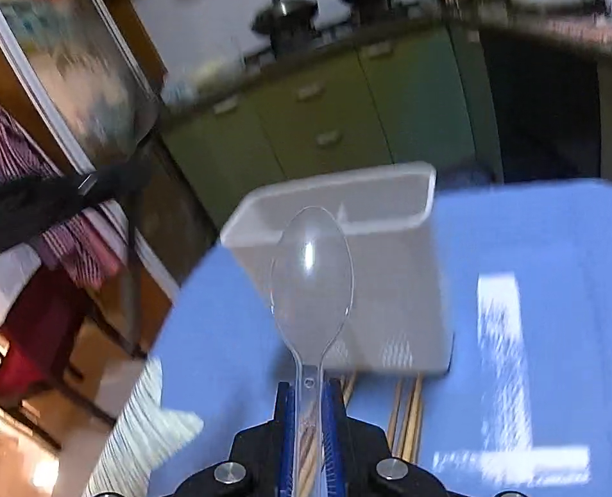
How far is the surface at x=371, y=458 from where the picture was taken?
Around 80 mm
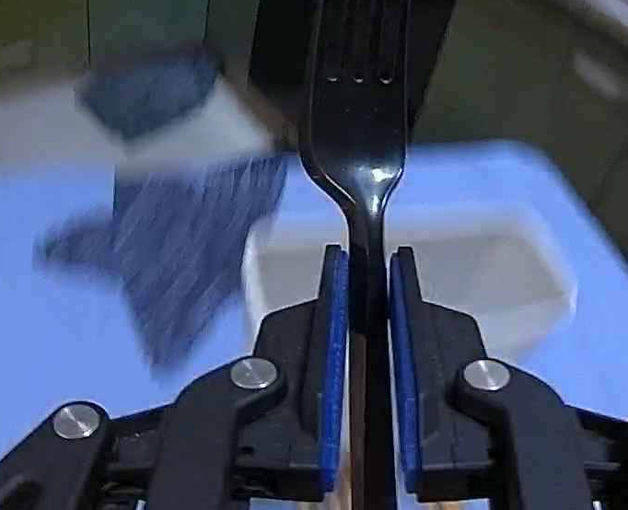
How far is the surface at x=262, y=217 from where the picture was taken?
Around 453 mm
